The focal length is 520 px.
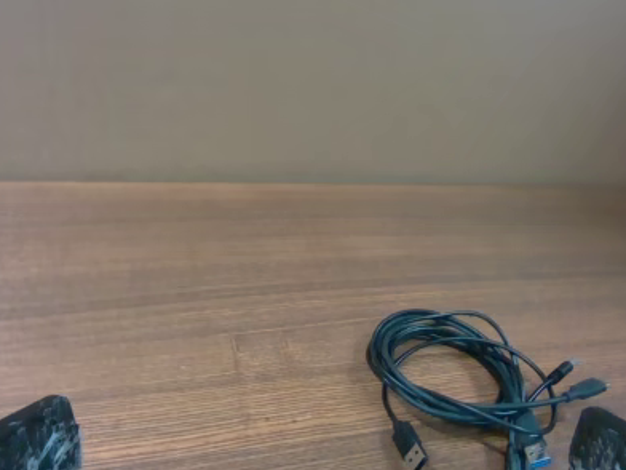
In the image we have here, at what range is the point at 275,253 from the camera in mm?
498

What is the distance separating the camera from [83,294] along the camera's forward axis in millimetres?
407

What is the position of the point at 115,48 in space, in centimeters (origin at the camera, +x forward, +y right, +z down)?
(53.7, -20.1, -19.0)

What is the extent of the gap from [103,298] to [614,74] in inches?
28.03

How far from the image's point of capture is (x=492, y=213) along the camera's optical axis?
2.120 feet

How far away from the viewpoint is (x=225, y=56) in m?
0.57

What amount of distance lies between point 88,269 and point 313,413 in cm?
23.4

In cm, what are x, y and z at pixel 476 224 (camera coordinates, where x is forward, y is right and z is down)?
(61.0, 19.5, -1.2)

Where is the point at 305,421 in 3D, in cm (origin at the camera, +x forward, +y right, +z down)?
(32.1, -0.4, 11.6)

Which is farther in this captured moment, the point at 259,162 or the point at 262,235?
the point at 259,162

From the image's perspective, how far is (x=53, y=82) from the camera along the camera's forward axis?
53.9 centimetres

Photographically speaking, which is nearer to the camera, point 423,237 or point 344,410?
point 344,410

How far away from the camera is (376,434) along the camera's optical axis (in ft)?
1.04

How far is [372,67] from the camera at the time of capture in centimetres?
61.8

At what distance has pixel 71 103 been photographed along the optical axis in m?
0.55

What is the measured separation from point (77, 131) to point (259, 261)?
0.26m

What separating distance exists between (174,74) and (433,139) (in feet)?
1.11

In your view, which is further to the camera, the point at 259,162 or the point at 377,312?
the point at 259,162

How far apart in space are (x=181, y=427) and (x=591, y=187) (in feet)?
2.37

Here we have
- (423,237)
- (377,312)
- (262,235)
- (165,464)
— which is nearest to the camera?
(165,464)

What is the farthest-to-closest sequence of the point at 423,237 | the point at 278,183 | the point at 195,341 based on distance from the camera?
1. the point at 278,183
2. the point at 423,237
3. the point at 195,341

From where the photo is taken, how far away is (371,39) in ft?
1.97

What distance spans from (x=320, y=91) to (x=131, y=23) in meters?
0.21
